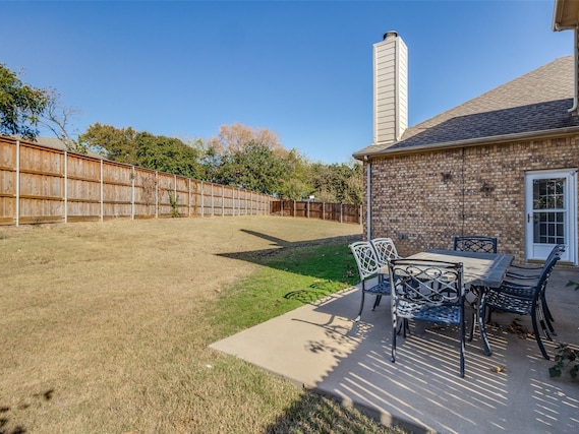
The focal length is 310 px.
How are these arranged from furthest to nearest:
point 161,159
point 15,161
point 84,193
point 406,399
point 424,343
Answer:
point 161,159 > point 84,193 > point 15,161 > point 424,343 > point 406,399

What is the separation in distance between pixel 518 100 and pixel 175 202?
49.4 ft

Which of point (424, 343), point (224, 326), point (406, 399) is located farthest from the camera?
point (224, 326)

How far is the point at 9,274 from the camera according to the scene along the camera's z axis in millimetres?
5734

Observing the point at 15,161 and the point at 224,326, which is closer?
the point at 224,326

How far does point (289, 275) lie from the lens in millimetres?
6563

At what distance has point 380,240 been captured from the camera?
492cm

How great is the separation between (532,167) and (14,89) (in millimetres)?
18672

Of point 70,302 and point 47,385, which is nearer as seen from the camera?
point 47,385

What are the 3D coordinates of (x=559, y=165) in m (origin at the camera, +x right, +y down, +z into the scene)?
(5.98, -1.15, 6.63)

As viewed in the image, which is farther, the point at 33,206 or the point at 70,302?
the point at 33,206

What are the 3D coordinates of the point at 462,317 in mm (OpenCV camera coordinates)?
(1438, 836, 2516)

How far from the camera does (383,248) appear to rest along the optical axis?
578 cm

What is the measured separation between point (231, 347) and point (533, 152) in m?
7.80

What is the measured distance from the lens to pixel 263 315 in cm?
406

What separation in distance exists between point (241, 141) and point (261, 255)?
97.5 ft

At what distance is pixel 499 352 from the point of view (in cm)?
284

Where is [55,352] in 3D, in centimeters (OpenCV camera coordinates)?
(-226, 131, 308)

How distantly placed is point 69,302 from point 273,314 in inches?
118

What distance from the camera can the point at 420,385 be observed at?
2.30 m

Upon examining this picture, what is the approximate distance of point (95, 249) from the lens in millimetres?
8162

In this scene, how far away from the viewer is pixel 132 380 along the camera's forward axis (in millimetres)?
2539

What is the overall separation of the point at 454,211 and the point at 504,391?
21.3 ft
